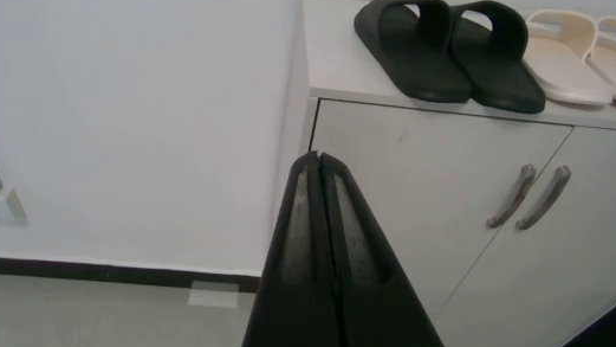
Q1. Please tell me the depth of pixel (189, 59) as seen from the camera.
A: 23.6 inches B: 65.7 inches C: 39.4 inches
A1. A

Q2. Please tell me the depth of the handles located at (544, 205) as seen from the camera.
A: 31.3 inches B: 9.3 inches C: 57.4 inches D: 17.1 inches
A2. D

Q3. Please tell me the depth of pixel (399, 146) as seen from the camera.
A: 1.4 inches B: 14.6 inches C: 6.7 inches D: 3.0 inches
A3. B

Q4. Please tell me the depth of pixel (545, 175) as seen from the camera.
A: 16.4 inches B: 7.9 inches
A4. A

